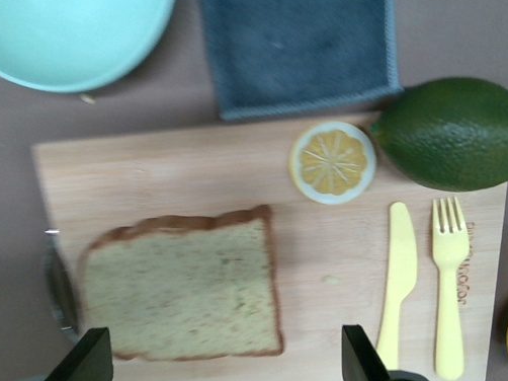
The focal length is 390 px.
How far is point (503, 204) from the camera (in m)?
0.28
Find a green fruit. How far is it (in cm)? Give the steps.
Pixel: (458, 134)
Edge pixels: (453, 78), (453, 191)
Size in the image = 191 − 78 = 113 px
Real size ≈ 6.3 cm
Depth = focal length × real size / size in the image = 390 × 6.3 / 113 = 21.7 cm
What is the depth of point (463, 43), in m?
0.26
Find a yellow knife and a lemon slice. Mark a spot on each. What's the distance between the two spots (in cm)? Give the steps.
Yellow knife: at (403, 248), depth ≈ 28.9 cm
Lemon slice: at (333, 161), depth ≈ 26.8 cm
Offset in the image plane ≈ 8.4 cm
Depth offset = 28.9 − 26.8 = 2.1 cm
Straight-line distance = √(offset in the image plane² + depth offset²) = √(8.4² + 2.1²) = 8.7 cm
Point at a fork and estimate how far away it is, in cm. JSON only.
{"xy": [449, 227], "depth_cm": 28.0}
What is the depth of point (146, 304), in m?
0.29
